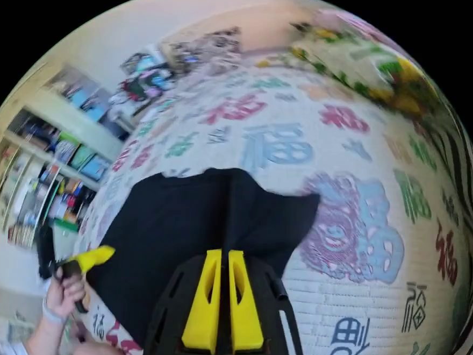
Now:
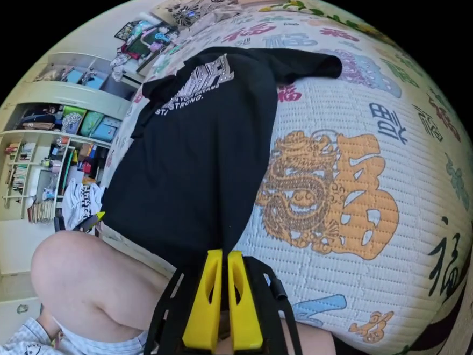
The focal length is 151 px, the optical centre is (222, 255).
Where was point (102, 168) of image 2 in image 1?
[85, 206]
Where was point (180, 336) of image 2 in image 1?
on the gripper
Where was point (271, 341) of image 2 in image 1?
on the gripper
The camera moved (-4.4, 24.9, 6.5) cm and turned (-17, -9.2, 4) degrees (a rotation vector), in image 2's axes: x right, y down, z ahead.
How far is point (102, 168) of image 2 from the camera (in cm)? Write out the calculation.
In image 1: (85, 206)
Lens distortion: too large to triangulate
Depth ≈ 180.3 cm
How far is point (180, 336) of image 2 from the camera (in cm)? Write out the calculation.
In image 1: it moves with the camera, so can't triangulate
Depth ≈ 6.1 cm
